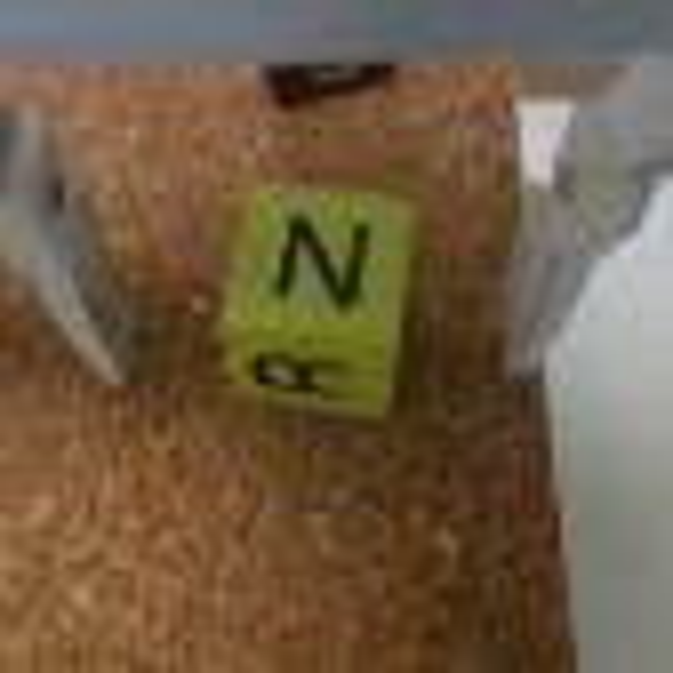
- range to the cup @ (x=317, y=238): not found
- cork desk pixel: (x=164, y=524)
